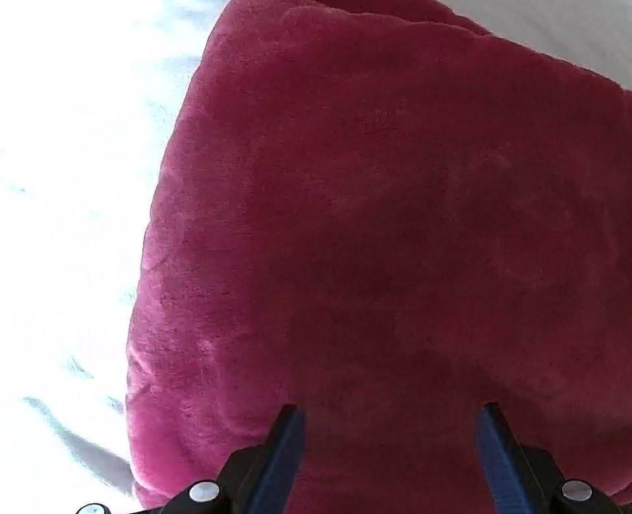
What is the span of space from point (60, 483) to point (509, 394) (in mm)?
262

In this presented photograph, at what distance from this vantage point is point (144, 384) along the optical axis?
5.17 inches

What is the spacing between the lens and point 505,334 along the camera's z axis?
12.9 cm

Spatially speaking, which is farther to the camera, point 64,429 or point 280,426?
point 64,429

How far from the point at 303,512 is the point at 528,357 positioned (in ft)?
0.31

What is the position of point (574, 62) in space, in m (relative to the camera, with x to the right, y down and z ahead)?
(0.223, -0.190, 0.292)

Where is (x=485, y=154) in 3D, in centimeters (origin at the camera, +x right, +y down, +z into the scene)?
(6.0, -3.9, 13.7)

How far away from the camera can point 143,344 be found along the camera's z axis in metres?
0.13

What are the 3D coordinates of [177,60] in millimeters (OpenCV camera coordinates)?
(-107, -146, 268)

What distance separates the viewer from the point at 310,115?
0.453ft

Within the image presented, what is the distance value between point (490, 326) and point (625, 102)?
128 mm

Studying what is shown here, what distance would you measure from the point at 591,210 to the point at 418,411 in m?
0.11

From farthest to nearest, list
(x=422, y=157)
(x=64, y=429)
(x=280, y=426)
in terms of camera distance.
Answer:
1. (x=64, y=429)
2. (x=422, y=157)
3. (x=280, y=426)

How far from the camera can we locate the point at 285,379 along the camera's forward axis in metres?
0.12

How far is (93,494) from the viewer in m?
0.20

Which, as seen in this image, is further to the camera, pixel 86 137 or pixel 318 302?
pixel 86 137

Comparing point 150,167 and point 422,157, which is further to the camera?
point 150,167

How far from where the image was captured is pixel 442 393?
0.13m

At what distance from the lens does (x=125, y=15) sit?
288mm

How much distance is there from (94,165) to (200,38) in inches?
4.84

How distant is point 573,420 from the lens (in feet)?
0.42

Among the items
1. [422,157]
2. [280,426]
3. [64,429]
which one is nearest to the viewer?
[280,426]

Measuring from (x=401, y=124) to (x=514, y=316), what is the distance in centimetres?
7.8
